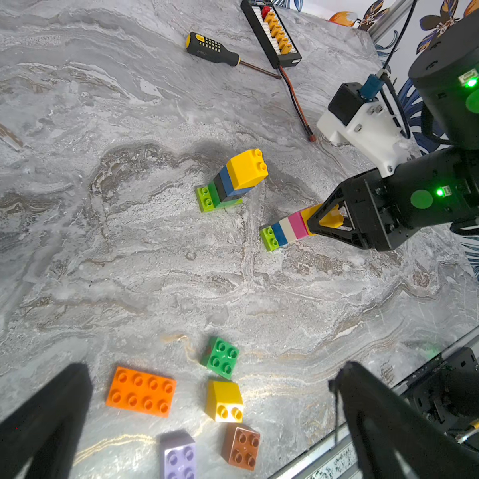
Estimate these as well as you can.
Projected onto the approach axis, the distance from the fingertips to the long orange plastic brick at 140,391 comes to 10.6 centimetres.
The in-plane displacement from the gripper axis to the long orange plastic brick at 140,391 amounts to 7.5 centimetres to the left and 16.9 centimetres down.
